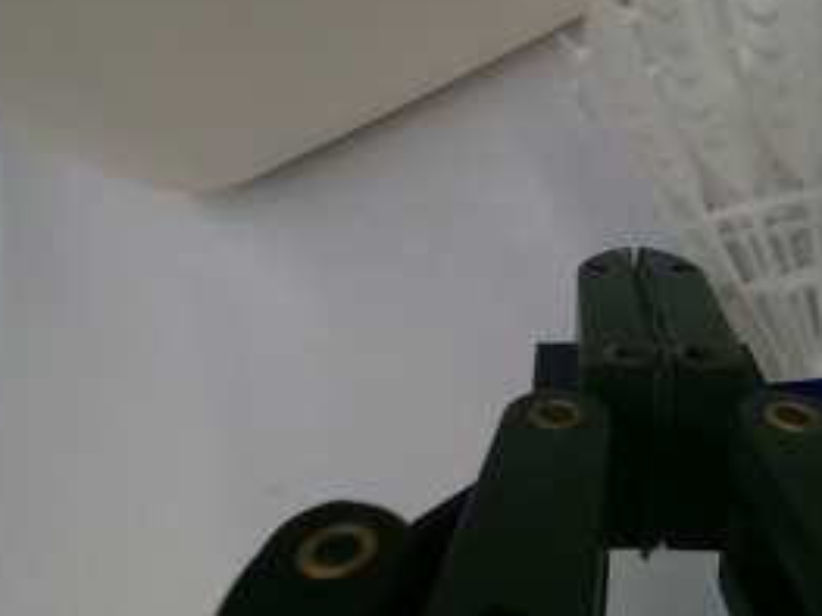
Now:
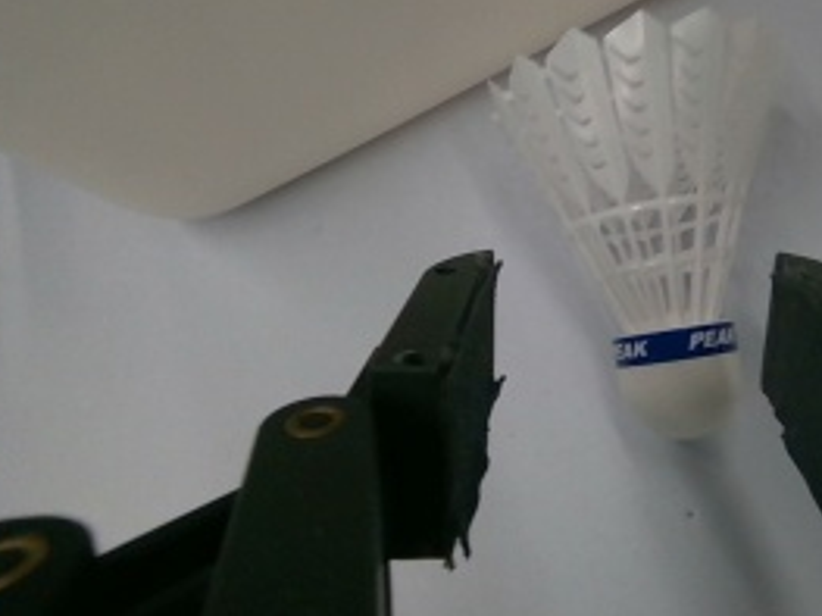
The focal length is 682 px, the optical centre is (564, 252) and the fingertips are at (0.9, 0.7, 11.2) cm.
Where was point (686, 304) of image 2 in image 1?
out of view
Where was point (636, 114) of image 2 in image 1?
[767, 65]
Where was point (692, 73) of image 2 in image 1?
out of view
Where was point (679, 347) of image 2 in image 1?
out of view
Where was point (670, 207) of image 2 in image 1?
[821, 201]
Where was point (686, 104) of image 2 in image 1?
out of view
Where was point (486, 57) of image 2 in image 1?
[555, 3]
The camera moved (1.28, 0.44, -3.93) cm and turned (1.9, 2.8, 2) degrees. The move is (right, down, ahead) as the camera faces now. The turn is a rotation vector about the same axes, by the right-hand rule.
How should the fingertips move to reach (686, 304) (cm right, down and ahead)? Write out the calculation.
In image 1: out of view, so can't triangulate
Depth by eye ≈ 14.6 cm
Right of the camera = (x − centre x) × depth / focal length = (686 − 564) × 14.6 / 682 = 2.6 cm
Down from the camera = (y − centre y) × depth / focal length = (304 − 252) × 14.6 / 682 = 1.1 cm
From the fingertips = (right, down, depth) − fingertips = (2.6, 1.1, 14.6) − (0.9, 0.7, 11.2) = (1.7, 0.4, 3.4) cm
If I closed now, would that point be between the fingertips? no
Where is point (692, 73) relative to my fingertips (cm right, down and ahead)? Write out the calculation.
In image 1: out of view, so can't triangulate
Depth by eye ≈ 14.3 cm
Right of the camera = (x − centre x) × depth / focal length = (692 − 564) × 14.3 / 682 = 2.7 cm
Down from the camera = (y − centre y) × depth / focal length = (73 − 252) × 14.3 / 682 = -3.8 cm
From the fingertips = (right, down, depth) − fingertips = (2.7, -3.8, 14.3) − (0.9, 0.7, 11.2) = (1.8, -4.5, 3.1) cm
If I closed now, would that point be between the fingertips? no
